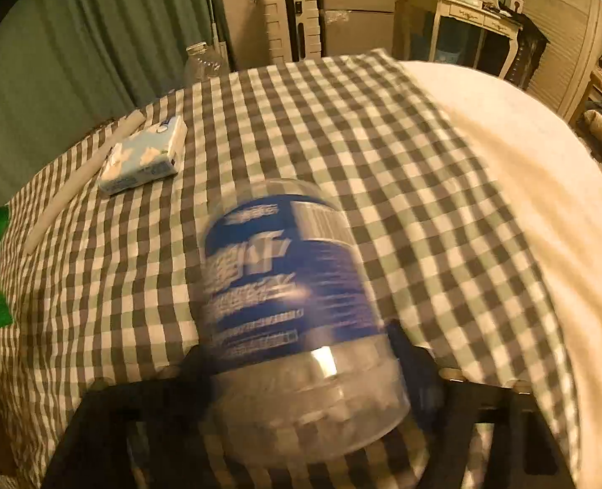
Check whether the distance from the camera to point (387, 105) exceeds 3 inches.
Answer:
Yes.
Check whether the distance from the camera to point (439, 162) exceeds 4 inches.
Answer:
Yes.
Check whether the distance from the camera to point (282, 286) exceeds 1.5 inches.
Answer:
Yes.
Check whether the distance from the camera to point (525, 320) exceeds 2 inches.
Answer:
Yes.
Check whether the distance from the camera to point (294, 214) exceeds 2 inches.
Answer:
Yes.
Check whether the distance from the camera to point (299, 329) exceeds 7 inches.
Answer:
No.
